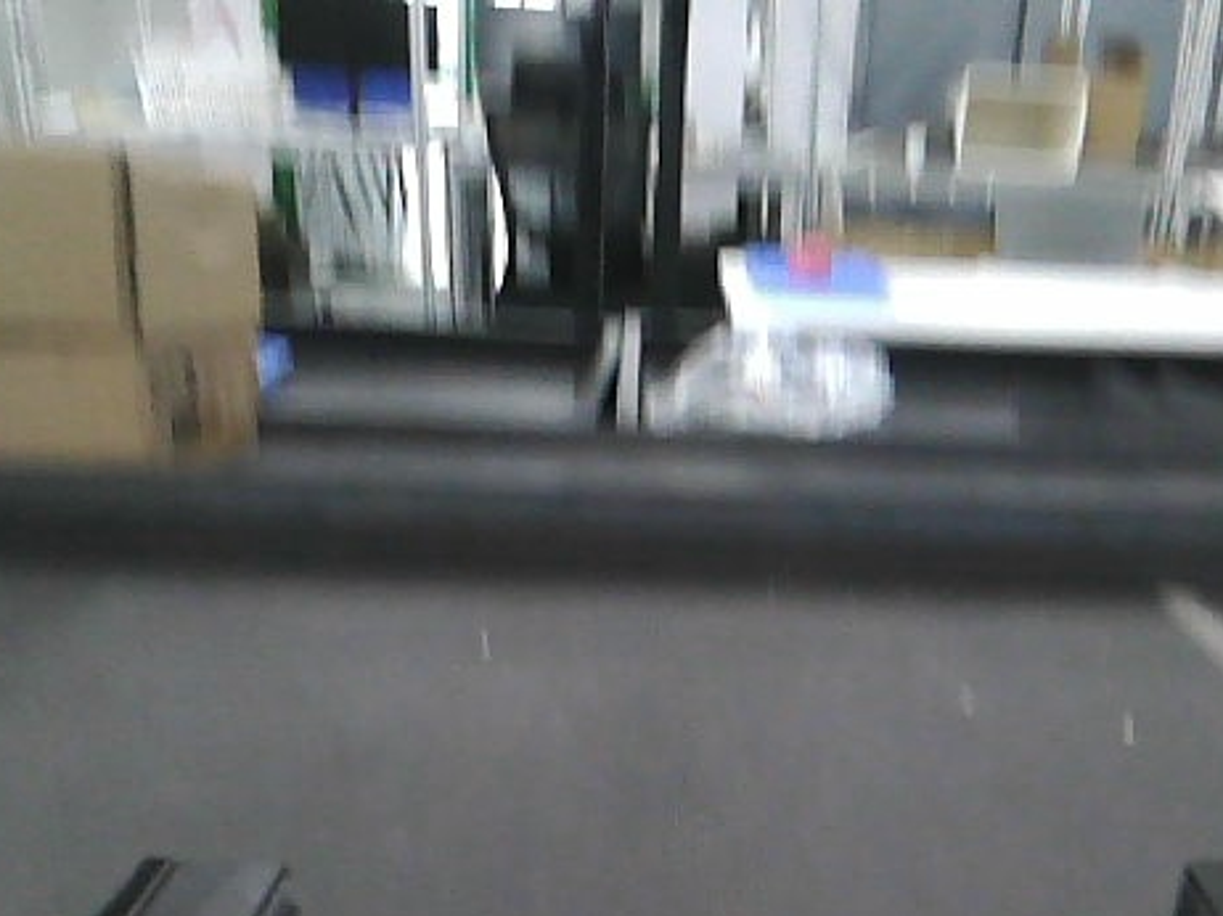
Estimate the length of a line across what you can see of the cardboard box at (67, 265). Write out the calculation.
Actual size ~ 11.4 cm
Endpoints: (66, 330), (70, 150)
Size in pixels = sqrt((70 - 66)**2 + (330 - 150)**2) = 180 px
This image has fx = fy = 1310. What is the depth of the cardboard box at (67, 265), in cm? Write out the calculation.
Distance = focal length * actual size / size in pixels = 1310 * 11.4 / 180 = 83.0 cm
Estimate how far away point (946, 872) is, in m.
0.626
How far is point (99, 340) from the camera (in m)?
0.880
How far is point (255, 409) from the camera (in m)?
1.109
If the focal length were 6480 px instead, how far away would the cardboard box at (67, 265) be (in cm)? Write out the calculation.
Distance = focal length * actual size / size in pixels = 6480 * 11.4 / 180 = 410.4 cm
